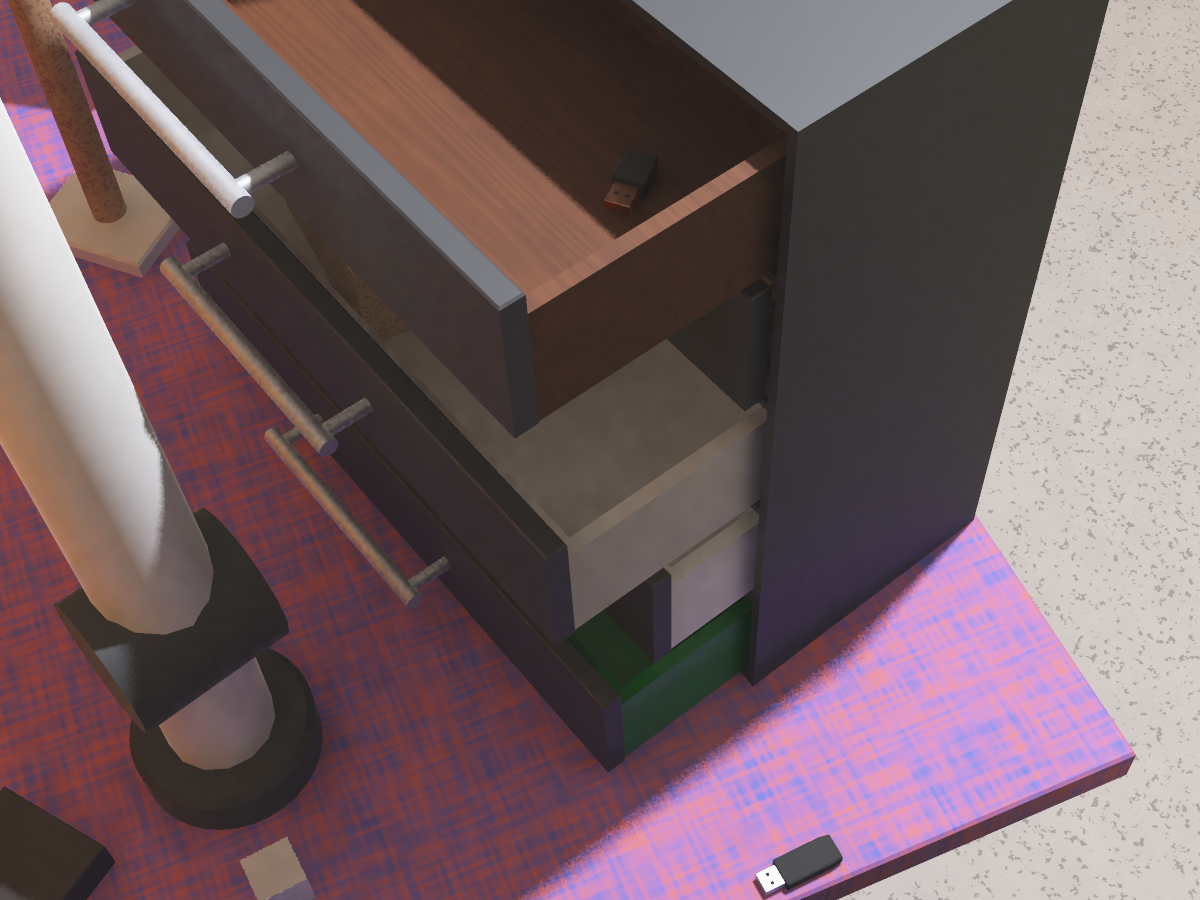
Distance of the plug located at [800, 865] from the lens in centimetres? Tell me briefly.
Somewhere near 92.2 cm.

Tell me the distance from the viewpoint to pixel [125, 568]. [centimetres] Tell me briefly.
Estimated at 78.3 cm.

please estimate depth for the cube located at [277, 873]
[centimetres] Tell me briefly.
91.0 cm.

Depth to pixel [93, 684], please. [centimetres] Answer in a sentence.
It's roughly 101.2 cm from the lens.

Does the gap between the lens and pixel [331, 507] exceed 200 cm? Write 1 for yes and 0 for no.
0

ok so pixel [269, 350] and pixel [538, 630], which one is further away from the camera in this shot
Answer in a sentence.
Pixel [269, 350] is the more distant one.

